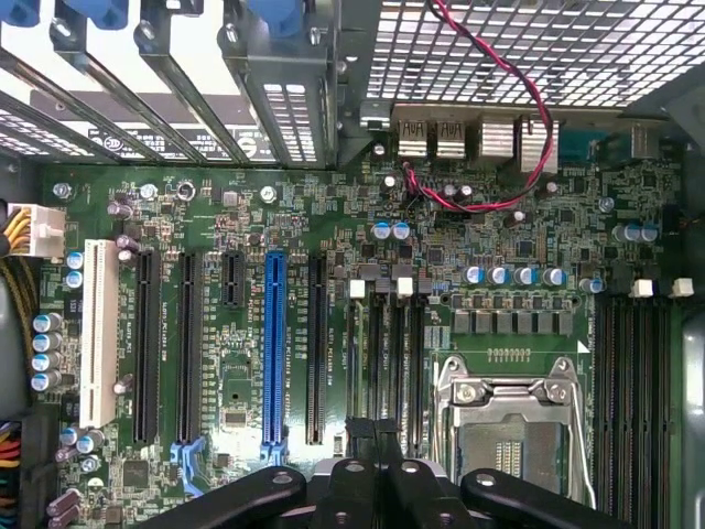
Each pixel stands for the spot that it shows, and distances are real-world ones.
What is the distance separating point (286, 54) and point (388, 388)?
15.9 cm

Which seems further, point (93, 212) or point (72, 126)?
point (93, 212)

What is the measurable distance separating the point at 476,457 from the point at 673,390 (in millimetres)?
109

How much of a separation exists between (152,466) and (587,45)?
0.251 meters

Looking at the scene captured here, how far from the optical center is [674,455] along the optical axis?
219 millimetres

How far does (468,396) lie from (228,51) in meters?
0.179

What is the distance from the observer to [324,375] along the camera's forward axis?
21.3cm

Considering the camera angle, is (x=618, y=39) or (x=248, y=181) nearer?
(x=618, y=39)

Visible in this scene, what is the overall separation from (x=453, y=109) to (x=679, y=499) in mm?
225

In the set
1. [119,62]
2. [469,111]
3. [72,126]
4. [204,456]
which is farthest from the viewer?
[204,456]

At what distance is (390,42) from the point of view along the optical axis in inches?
5.31

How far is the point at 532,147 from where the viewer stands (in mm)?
191

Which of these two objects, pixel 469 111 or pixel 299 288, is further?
pixel 299 288

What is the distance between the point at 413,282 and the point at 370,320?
29mm

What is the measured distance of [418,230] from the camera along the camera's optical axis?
0.715 ft

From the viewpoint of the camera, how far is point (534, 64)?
0.148 m

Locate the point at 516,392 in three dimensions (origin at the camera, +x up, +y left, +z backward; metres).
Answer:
(-0.060, -0.081, -0.212)

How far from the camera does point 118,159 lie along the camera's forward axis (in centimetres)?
20.5

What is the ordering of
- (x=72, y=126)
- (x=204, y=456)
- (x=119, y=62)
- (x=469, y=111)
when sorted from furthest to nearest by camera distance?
1. (x=204, y=456)
2. (x=469, y=111)
3. (x=72, y=126)
4. (x=119, y=62)

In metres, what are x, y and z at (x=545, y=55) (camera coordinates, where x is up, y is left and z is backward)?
(0.071, -0.064, -0.141)

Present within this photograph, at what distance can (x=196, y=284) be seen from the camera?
0.684 feet

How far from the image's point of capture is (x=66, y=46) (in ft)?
0.351

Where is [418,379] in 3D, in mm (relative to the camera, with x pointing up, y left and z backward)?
(-54, -33, -214)
